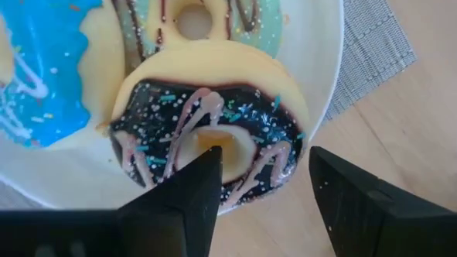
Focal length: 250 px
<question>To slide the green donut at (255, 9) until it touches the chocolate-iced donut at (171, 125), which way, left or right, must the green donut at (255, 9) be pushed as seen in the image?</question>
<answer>left</answer>
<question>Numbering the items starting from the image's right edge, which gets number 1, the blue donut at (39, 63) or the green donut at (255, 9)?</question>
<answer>the green donut</answer>
